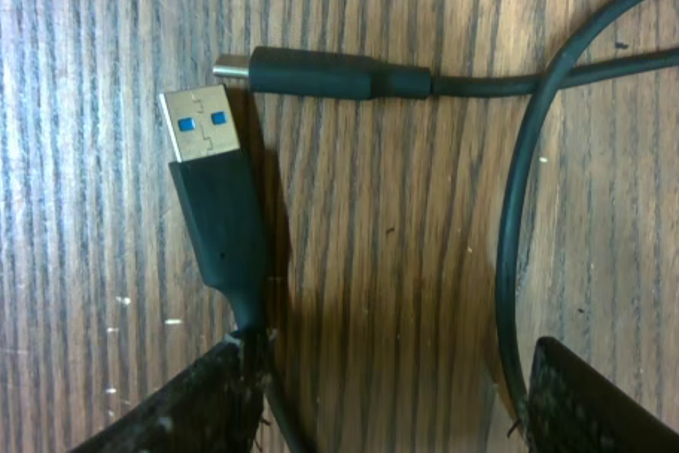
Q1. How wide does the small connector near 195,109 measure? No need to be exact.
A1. About 1 cm across.

